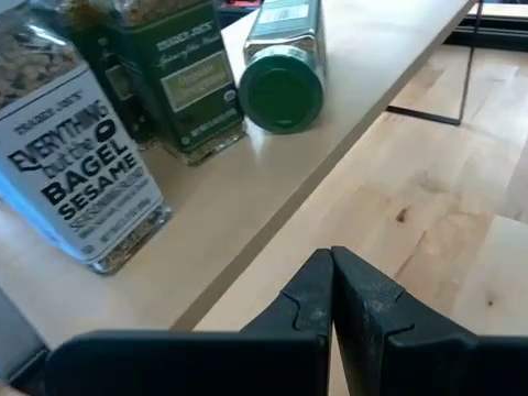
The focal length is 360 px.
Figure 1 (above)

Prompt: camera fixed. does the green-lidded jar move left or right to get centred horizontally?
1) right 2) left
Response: 1

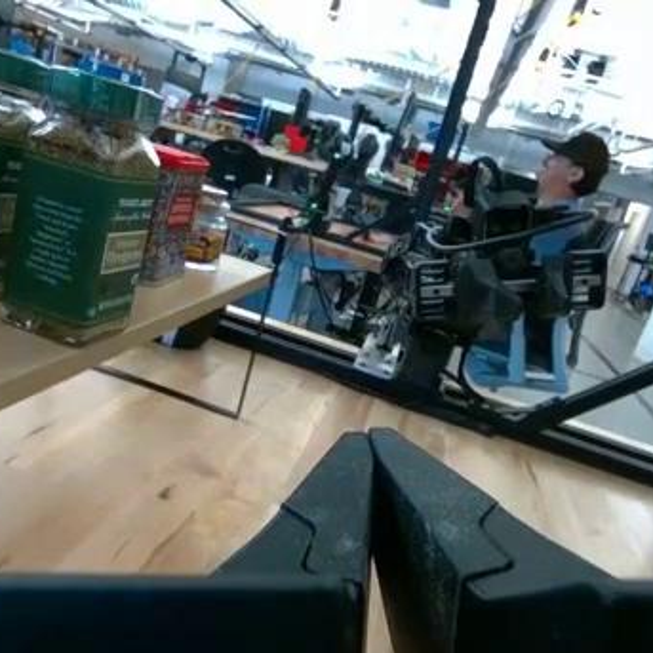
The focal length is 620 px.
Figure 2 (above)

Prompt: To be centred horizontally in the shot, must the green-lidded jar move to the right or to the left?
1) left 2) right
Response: 2

